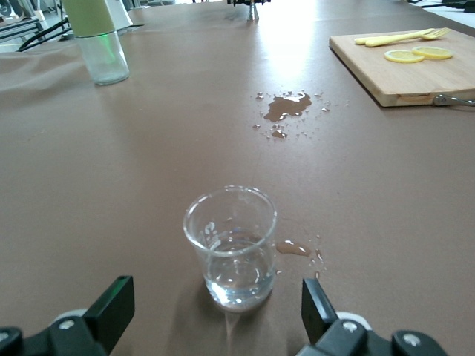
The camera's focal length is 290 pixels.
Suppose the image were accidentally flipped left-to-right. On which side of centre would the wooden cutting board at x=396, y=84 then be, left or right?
left

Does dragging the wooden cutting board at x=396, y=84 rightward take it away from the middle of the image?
yes

